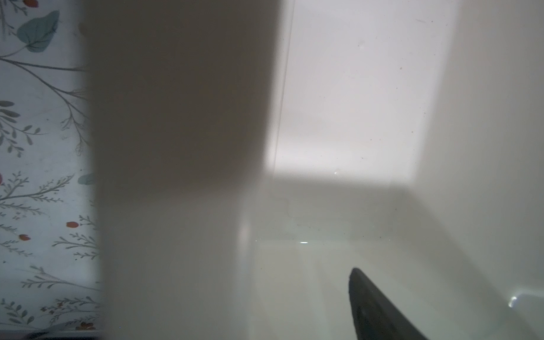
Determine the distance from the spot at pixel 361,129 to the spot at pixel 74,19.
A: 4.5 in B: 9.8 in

B: 9.8 in

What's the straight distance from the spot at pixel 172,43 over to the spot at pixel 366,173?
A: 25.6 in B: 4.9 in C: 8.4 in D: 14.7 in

C: 8.4 in

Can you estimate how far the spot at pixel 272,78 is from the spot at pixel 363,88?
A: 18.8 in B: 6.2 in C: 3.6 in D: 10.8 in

C: 3.6 in

